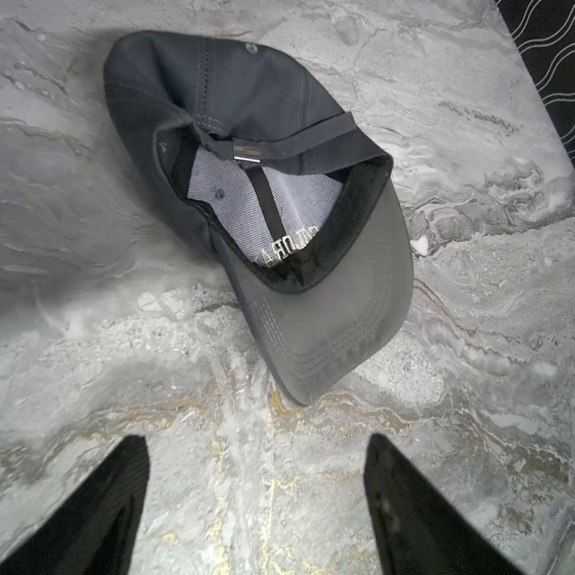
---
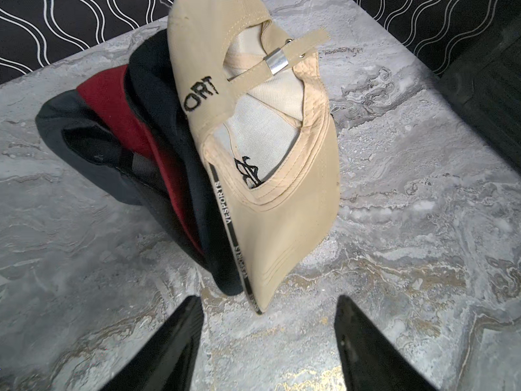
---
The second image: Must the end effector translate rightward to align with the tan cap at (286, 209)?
Yes.
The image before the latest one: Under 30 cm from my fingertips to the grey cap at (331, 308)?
Yes.
